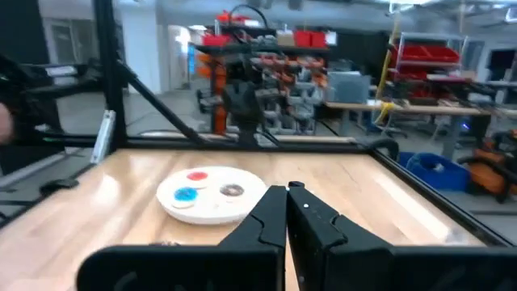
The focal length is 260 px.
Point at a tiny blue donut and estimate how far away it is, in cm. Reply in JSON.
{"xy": [186, 194], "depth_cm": 46.1}
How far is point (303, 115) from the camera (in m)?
2.25
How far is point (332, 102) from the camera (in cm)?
224.0
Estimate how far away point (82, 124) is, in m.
3.20
